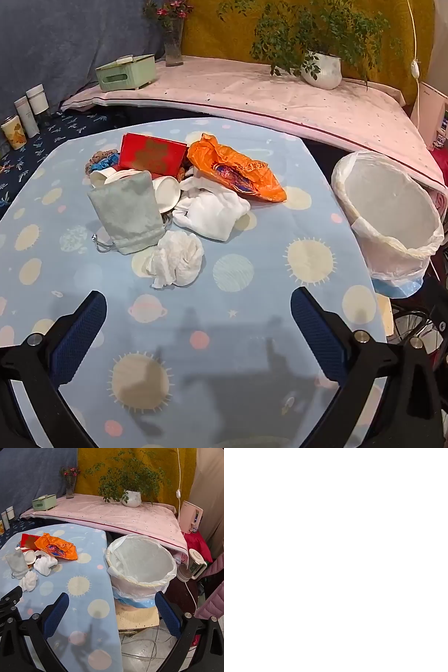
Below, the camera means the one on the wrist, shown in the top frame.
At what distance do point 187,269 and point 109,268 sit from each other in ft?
0.354

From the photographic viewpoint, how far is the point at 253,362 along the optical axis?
0.188 m

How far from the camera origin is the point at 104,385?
16.2cm

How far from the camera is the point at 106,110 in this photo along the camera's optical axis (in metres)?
0.713

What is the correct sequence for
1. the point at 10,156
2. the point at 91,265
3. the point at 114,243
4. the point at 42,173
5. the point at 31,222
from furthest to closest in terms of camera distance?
the point at 10,156, the point at 42,173, the point at 31,222, the point at 114,243, the point at 91,265

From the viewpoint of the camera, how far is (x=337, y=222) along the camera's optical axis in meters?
0.300

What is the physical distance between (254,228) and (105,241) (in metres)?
0.204

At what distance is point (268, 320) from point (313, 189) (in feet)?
0.737

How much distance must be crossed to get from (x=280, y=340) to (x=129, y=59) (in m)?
0.801

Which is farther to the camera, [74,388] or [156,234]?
[156,234]

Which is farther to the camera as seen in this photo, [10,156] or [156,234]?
[10,156]

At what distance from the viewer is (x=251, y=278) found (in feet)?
0.818

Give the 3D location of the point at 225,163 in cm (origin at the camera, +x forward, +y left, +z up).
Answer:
(30.3, -0.4, 8.3)

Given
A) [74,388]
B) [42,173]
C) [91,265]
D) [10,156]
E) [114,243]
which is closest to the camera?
[74,388]

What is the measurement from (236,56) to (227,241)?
1148mm

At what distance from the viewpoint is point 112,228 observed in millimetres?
244

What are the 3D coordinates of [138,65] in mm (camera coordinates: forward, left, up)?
(575, 264, 525)

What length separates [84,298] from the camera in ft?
0.741

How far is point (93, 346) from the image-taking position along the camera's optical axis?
188 millimetres

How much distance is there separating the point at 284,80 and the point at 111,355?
2.991ft

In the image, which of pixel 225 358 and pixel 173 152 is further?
pixel 173 152

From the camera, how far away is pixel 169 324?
21.3 cm

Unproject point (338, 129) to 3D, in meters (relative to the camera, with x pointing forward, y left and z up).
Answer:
(0.431, -0.263, 0.206)
